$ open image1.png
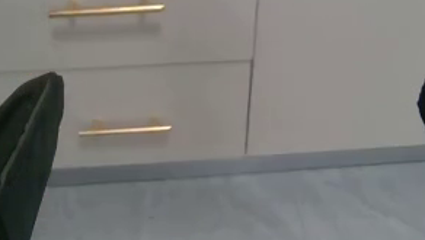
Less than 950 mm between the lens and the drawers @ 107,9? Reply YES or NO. YES
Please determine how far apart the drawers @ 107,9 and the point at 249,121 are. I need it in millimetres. 329 mm
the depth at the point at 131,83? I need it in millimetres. 748 mm
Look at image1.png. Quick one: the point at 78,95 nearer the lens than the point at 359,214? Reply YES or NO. YES
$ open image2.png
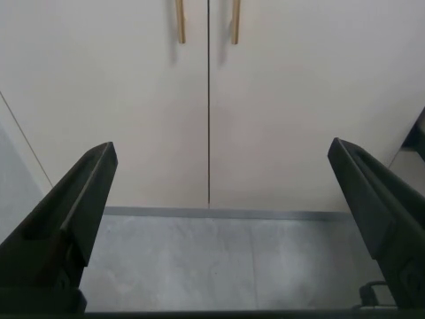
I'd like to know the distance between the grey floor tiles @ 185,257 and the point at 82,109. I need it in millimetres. 510 mm
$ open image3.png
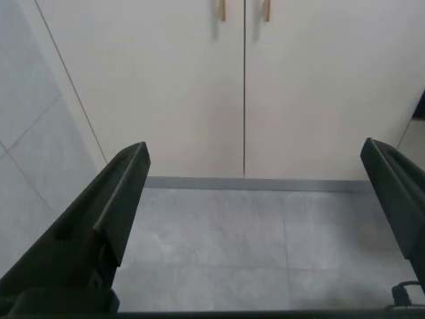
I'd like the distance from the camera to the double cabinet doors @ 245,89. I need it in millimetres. 687 mm
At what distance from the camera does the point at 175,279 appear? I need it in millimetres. 822 mm
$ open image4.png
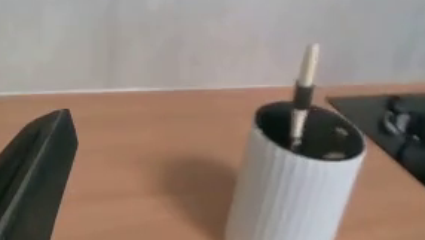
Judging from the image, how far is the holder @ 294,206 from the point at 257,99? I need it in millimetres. 581 mm
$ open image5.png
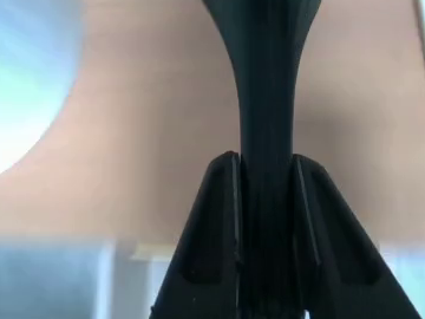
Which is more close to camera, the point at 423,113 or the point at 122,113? the point at 423,113
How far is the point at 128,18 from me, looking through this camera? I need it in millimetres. 255 mm
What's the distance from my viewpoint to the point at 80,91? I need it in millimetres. 244 mm
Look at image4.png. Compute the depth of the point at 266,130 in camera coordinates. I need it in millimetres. 599 mm
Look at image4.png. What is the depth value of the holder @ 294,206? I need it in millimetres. 564 mm
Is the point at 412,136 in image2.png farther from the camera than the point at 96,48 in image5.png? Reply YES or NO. YES
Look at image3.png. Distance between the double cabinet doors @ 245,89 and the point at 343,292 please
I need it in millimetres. 600 mm
